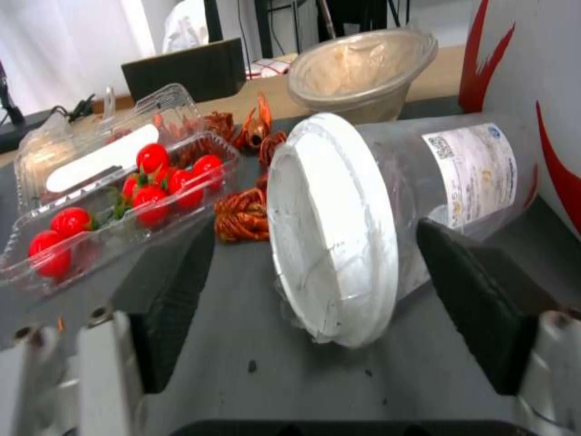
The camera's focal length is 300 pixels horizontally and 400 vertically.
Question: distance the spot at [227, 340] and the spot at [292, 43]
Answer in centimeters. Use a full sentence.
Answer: The spot at [292, 43] lies at a distance from the spot at [227, 340] of about 163.4 centimeters.

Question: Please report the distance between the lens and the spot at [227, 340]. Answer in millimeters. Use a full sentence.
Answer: The z-distance from the camera to the spot at [227, 340] is 181 millimeters.

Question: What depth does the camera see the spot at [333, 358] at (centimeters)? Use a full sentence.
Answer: The distance between the lens and the spot at [333, 358] is 16.0 centimeters.

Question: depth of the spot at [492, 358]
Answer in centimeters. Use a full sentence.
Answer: The depth of the spot at [492, 358] is 8.8 centimeters.

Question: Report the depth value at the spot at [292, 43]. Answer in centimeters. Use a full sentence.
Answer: The range from the camera to the spot at [292, 43] is 161.2 centimeters.

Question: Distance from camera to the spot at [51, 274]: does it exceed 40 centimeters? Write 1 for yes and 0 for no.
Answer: 0

